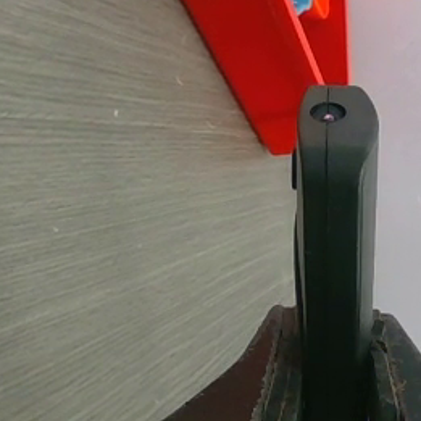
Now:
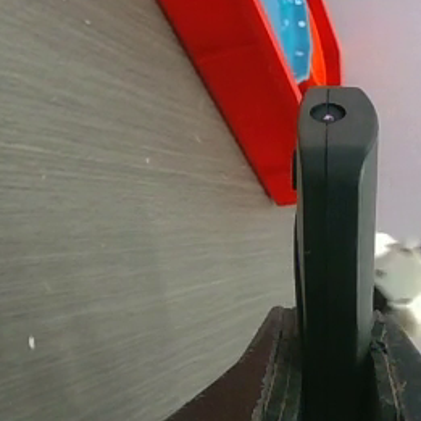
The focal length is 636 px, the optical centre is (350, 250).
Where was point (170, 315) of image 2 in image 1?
[144, 302]
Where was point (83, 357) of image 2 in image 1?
[29, 377]
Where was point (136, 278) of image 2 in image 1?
[100, 264]
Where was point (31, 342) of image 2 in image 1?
out of view
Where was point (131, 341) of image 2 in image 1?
[94, 344]
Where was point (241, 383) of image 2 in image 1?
on the gripper
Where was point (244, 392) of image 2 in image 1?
on the gripper
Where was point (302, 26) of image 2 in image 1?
out of view
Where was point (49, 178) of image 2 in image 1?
out of view
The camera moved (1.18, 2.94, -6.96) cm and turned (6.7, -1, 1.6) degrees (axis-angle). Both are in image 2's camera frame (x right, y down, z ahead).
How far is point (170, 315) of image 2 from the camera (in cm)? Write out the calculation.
In image 1: (144, 302)
Lens distortion: small
Without the rotation = (144, 302) rotated by (-6.7, 1, -1.6) degrees = (155, 383)
Parallax in y = 383 - 315 = 68 px
Pixels from centre = 383 - 250 = 133 px
Depth = (focal length × move down - pixels from centre × move ahead) / parallax = (636 × 2.94 - 133 × (-6.96)) / 68 = (1869.84 - (-925.68)) / 68 = 2795.52 / 68 = 41.1 cm
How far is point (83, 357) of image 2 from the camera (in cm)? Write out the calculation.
In image 1: (29, 377)
Lens distortion: small
Without the rotation = (29, 377) rotated by (-6.7, 1, -1.6) degrees = (38, 464)
Parallax in y = 464 - 357 = 107 px
Pixels from centre = 464 - 250 = 214 px
Depth = (focal length × move down - pixels from centre × move ahead) / parallax = (636 × 2.94 - 214 × (-6.96)) / 107 = (1869.84 - (-1489.44)) / 107 = 3359.28 / 107 = 31.4 cm
